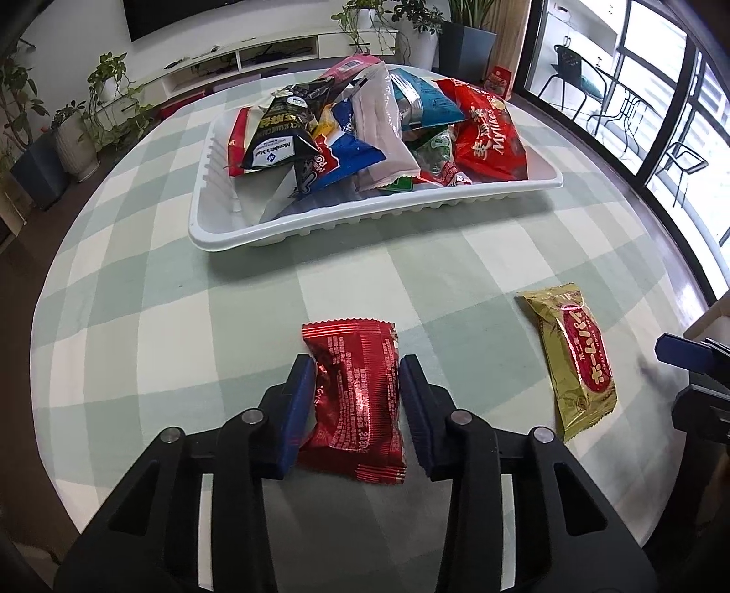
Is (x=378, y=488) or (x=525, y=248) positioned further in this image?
(x=525, y=248)

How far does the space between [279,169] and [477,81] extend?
2.574 meters

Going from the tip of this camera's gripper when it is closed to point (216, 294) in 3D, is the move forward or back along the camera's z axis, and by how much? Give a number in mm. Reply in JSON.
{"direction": "forward", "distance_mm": 26}

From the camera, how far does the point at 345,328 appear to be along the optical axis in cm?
13.0

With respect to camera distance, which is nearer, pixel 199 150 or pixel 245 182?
pixel 245 182

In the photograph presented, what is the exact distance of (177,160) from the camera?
0.244m

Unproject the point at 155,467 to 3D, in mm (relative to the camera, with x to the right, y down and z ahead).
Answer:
(-54, 47, 50)

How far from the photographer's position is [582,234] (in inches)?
7.60

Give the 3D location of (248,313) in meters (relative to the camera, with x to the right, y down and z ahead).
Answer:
(-0.061, 0.011, 0.151)

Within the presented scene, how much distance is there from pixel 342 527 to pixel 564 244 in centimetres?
24.7

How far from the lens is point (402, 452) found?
10.4 centimetres

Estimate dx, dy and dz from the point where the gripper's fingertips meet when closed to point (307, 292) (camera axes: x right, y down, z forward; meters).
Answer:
(-0.028, -0.035, 0.028)

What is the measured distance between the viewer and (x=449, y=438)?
0.231 ft

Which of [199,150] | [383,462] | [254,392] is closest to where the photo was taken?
[383,462]

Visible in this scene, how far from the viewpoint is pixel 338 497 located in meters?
0.104

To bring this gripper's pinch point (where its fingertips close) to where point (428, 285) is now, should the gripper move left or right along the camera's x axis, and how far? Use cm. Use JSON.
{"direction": "right", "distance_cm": 4.2}

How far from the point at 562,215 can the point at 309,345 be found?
9.66 inches

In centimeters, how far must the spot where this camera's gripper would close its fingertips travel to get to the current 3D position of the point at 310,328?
2.8

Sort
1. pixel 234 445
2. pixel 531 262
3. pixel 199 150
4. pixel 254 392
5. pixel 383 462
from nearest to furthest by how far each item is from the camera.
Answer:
pixel 234 445 < pixel 383 462 < pixel 254 392 < pixel 531 262 < pixel 199 150

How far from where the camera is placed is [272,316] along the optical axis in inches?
5.92

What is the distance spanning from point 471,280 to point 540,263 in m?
0.065

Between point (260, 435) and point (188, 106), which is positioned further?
point (188, 106)

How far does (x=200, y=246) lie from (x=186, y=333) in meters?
0.052

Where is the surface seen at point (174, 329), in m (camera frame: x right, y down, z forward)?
(-0.111, 0.022, 0.144)

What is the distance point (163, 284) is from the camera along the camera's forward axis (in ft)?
0.526

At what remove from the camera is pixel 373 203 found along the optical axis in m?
0.152

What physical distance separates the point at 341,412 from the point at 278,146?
14.4 cm
